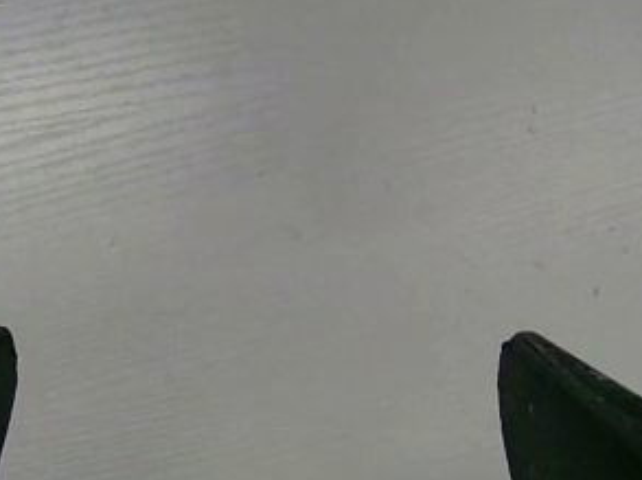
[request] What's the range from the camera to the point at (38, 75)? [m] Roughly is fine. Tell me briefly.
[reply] The z-distance from the camera to the point at (38, 75) is 0.31m.
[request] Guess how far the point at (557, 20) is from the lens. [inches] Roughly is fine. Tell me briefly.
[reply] The distance between the lens and the point at (557, 20) is 14in.
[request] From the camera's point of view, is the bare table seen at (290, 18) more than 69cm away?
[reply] No
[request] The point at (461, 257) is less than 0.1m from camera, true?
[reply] No
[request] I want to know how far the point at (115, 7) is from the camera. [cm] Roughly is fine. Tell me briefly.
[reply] Looking through the camera, the point at (115, 7) is about 32cm away.
